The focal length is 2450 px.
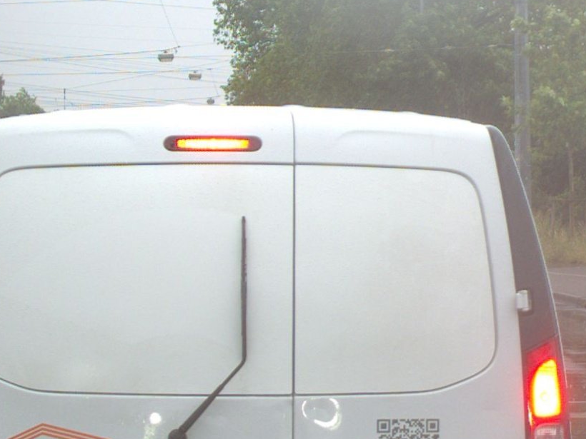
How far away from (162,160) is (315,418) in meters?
0.71

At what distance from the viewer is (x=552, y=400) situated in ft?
21.5

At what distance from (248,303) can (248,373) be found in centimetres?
16

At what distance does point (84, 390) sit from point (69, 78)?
728 mm

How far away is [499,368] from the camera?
5.80 m

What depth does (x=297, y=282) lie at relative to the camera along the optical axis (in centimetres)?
579

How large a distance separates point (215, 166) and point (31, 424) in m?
0.92

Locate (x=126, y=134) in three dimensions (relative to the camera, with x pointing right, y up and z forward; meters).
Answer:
(-0.40, 0.20, 5.91)

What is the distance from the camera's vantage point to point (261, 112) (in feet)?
19.1

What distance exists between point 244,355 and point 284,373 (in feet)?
0.34

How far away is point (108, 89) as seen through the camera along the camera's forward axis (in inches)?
229

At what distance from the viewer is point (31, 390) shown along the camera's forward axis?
228 inches

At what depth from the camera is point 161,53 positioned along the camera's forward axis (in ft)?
19.0

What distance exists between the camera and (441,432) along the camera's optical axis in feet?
19.0

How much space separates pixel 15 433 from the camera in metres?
5.80

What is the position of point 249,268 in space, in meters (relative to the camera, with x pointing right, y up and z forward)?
(-0.10, -0.11, 5.79)

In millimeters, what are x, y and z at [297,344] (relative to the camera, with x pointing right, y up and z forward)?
(10, -293, 5790)

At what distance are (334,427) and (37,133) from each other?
3.30ft
